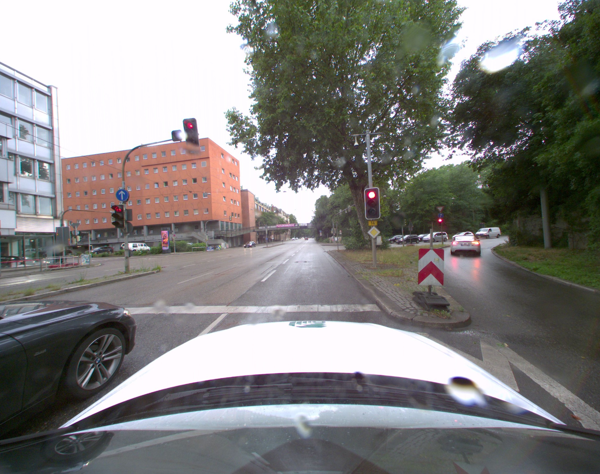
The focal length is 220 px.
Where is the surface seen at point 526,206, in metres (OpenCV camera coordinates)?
(19.02, -2.47, 19.19)

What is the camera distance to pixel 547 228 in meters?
15.3

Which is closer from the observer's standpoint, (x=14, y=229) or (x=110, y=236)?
(x=14, y=229)

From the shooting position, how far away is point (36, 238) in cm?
2363

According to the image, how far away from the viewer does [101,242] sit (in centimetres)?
6111

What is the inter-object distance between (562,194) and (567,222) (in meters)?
6.57

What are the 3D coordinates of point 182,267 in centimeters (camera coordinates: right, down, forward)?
(-746, 191, 1376)

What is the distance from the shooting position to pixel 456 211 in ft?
225

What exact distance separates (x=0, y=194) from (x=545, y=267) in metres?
35.1

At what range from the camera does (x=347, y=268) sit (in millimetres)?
9908

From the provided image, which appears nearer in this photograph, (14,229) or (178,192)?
(14,229)

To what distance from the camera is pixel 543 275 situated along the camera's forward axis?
8774 mm

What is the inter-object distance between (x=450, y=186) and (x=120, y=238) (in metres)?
91.2

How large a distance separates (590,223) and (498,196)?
1126cm

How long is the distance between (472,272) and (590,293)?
10.7 feet

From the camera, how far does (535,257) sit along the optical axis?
12.7 m

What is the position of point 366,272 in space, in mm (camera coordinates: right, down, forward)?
(2370, 1393, 8546)

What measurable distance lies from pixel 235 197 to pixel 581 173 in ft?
230

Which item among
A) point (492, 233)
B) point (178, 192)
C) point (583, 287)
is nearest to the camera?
point (583, 287)

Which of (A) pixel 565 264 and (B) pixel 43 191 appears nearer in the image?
(A) pixel 565 264

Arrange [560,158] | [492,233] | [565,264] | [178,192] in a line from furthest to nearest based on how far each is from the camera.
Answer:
[178,192] → [492,233] → [565,264] → [560,158]

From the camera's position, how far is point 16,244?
24.4m

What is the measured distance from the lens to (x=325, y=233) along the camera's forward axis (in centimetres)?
6213
